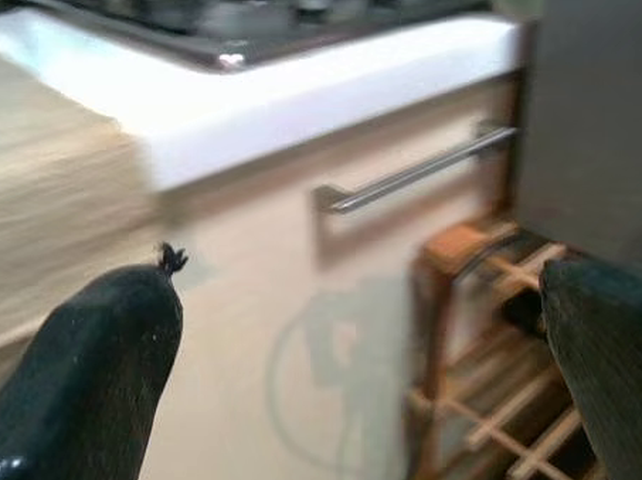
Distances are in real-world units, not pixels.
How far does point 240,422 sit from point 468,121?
0.967ft

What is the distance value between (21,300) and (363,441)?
1.262 feet

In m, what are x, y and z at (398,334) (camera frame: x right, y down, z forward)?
(0.070, 0.086, 0.527)

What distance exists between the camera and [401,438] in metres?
0.609

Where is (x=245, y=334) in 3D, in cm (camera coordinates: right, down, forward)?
(-5.4, 6.7, 41.1)

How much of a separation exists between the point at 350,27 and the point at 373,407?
0.342m

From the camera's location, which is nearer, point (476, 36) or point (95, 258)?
point (95, 258)

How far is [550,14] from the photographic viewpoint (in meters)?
0.396

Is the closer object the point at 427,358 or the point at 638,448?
the point at 638,448

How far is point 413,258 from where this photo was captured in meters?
0.491

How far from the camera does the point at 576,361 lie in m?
0.091

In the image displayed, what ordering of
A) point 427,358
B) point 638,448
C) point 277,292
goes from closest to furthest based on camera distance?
point 638,448 < point 277,292 < point 427,358

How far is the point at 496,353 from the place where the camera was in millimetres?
574

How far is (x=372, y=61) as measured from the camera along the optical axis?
38.3cm

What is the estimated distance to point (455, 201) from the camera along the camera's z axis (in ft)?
1.611

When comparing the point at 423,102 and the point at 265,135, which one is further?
the point at 423,102

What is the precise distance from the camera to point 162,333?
0.092m

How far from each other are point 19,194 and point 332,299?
9.98 inches

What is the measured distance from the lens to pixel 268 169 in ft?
1.177

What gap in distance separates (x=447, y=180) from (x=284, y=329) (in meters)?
0.178

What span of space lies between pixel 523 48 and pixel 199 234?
0.289m

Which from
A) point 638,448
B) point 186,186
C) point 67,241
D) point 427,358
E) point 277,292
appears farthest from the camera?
point 427,358

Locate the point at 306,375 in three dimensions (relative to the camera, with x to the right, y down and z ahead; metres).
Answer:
(-0.012, 0.110, 0.472)
